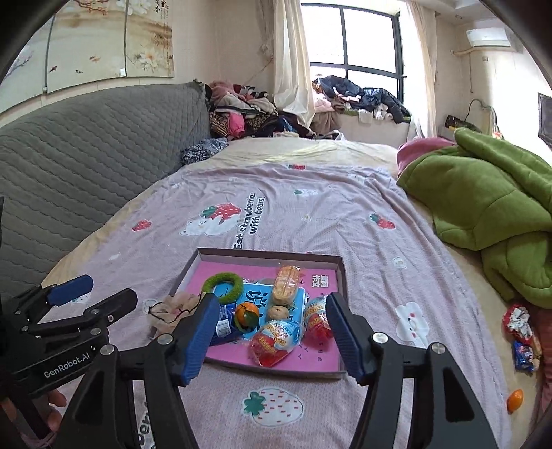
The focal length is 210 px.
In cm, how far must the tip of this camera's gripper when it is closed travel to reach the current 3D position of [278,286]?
22.1

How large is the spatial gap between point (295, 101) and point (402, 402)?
241.6 cm

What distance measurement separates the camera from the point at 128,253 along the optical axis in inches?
18.40

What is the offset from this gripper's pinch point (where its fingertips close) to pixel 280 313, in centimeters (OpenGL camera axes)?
(0.8, -7.0, -17.5)

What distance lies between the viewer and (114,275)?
1.321 feet

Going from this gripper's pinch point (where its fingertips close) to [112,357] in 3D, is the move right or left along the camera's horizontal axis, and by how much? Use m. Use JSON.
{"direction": "left", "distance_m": 0.064}

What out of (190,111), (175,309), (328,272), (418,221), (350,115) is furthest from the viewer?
(350,115)

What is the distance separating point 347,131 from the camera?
7.456ft

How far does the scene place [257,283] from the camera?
386 mm

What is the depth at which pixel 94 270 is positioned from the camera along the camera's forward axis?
413 mm

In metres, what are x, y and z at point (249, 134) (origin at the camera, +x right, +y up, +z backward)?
(-0.210, 0.913, -1.638)

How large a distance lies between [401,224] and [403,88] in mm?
3281

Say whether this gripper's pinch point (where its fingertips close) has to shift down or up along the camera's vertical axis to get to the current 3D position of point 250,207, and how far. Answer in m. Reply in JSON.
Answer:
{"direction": "up", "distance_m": 0.135}

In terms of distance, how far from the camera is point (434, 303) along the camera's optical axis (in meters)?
0.300

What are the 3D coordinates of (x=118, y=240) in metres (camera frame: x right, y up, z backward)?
(-0.469, 0.005, -0.516)

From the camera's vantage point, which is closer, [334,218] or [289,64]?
[334,218]

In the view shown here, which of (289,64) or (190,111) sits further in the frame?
(289,64)

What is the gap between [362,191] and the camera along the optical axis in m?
0.636

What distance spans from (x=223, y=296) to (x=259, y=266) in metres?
0.106

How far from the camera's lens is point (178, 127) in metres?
1.112

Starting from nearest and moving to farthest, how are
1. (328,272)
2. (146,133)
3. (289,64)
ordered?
(328,272), (146,133), (289,64)

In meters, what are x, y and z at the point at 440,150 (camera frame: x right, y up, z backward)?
(0.555, 0.302, -0.492)

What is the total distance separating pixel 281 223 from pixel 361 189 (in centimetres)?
33.1

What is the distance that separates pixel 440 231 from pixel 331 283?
37.3 cm

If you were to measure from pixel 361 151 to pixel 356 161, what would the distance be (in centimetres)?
23.8

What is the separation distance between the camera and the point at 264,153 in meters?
1.132

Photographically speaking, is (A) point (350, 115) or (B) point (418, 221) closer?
(B) point (418, 221)
